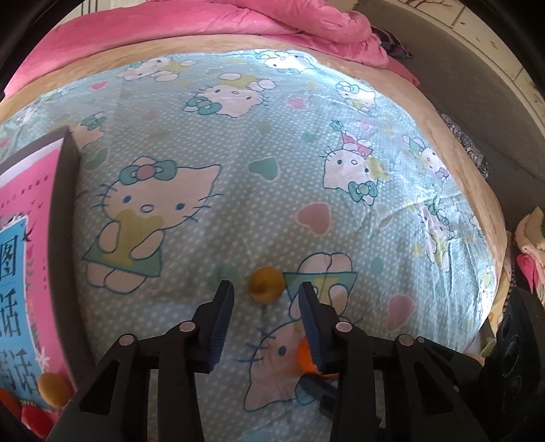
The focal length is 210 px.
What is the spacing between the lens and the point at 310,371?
0.114 m

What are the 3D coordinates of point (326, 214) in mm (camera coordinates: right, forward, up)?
(50, 178, 16)

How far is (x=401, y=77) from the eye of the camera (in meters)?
0.748

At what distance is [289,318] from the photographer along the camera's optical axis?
137 millimetres

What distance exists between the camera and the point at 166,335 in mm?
68

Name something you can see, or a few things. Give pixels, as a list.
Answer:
- yellow fruit (52,389)

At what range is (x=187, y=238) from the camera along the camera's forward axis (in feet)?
0.446

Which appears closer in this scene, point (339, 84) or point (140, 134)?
point (140, 134)

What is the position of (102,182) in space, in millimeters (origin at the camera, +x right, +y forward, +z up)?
(-138, 131, 42)

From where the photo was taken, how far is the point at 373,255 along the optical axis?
0.174m

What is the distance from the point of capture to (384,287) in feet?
0.536

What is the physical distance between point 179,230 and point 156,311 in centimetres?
5.8

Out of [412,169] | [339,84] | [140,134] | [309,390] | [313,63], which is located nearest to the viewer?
[309,390]

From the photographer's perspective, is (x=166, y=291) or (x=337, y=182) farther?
(x=337, y=182)

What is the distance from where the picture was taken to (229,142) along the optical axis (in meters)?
0.181

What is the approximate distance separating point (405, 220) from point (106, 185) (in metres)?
0.296

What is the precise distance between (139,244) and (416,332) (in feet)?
0.798
